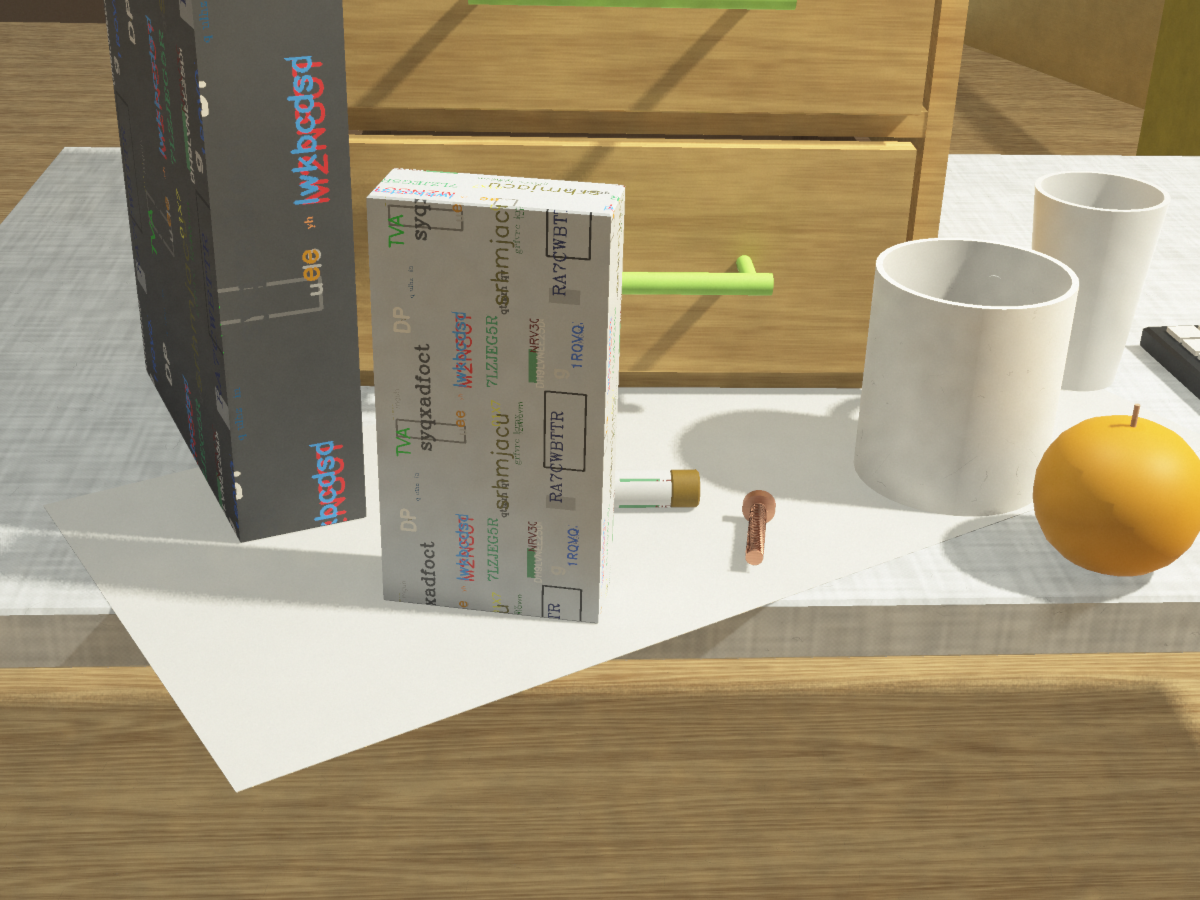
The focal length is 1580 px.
The distance between the camera and the box at (496,389) comes out to 60.2 cm.
The camera sees the mug at (962,373) at a depth of 70.0 cm.
The distance between the camera and the bolt at (757,518) comes out to 70.3 cm.
Between the spot at pixel (333,481) and the cup at (1099,260), the more distant from the lens is the cup at (1099,260).
